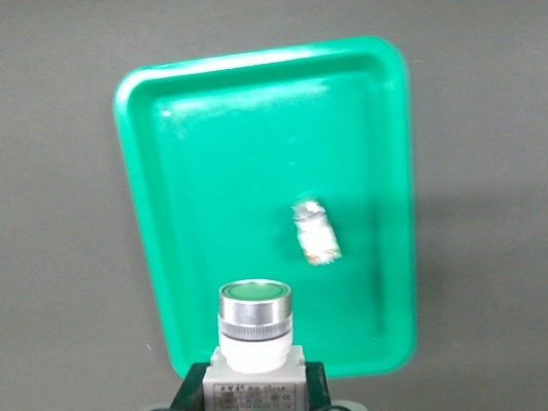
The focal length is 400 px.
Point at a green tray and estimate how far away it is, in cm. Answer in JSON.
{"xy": [231, 138], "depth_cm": 39.2}
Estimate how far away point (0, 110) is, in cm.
39.3
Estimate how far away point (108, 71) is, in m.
0.379
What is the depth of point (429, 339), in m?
0.450
